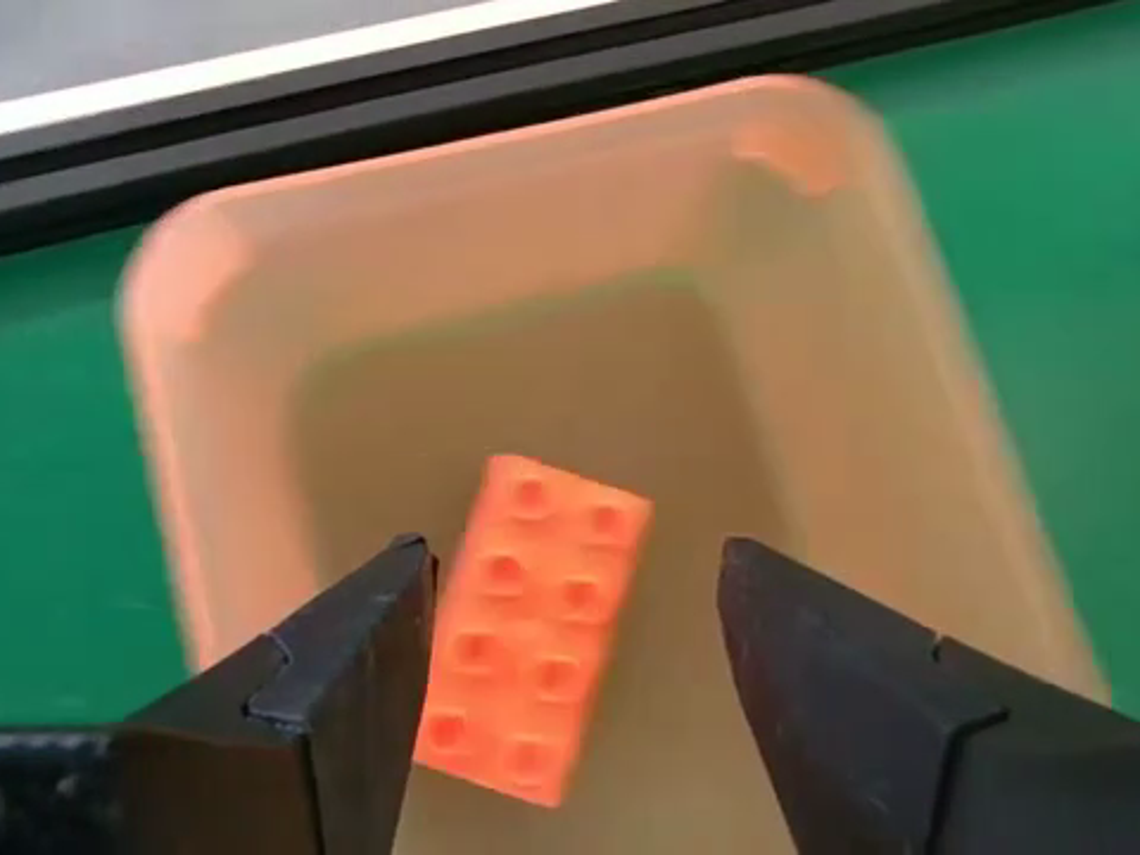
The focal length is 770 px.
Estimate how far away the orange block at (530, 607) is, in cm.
15.9
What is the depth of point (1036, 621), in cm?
19.0
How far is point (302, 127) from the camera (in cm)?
20.1
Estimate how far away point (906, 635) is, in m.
0.075
